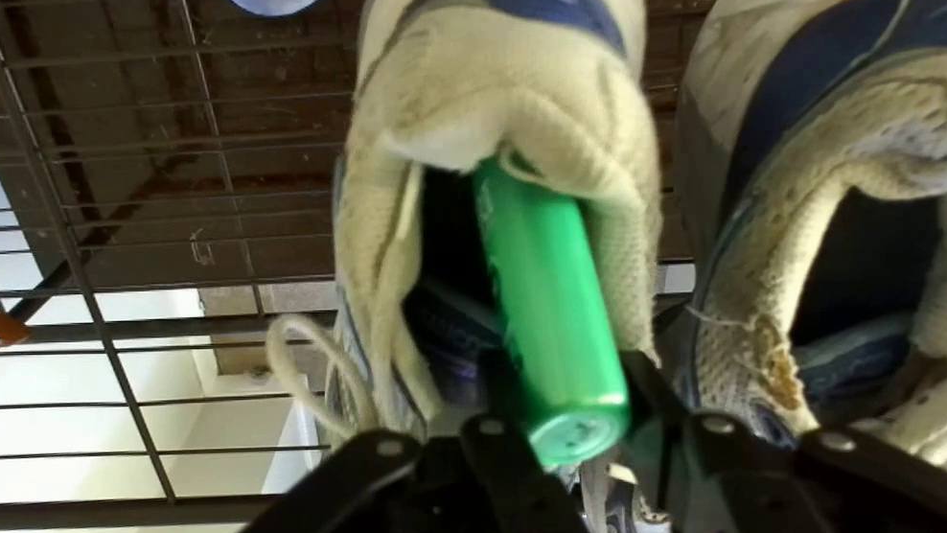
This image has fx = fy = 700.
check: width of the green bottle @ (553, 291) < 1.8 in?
yes

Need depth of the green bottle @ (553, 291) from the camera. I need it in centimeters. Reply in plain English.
The green bottle @ (553, 291) is at a depth of 15.2 cm.

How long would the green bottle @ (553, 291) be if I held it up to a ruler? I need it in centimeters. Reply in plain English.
Along its longest axis, the green bottle @ (553, 291) measures 6.5 cm.

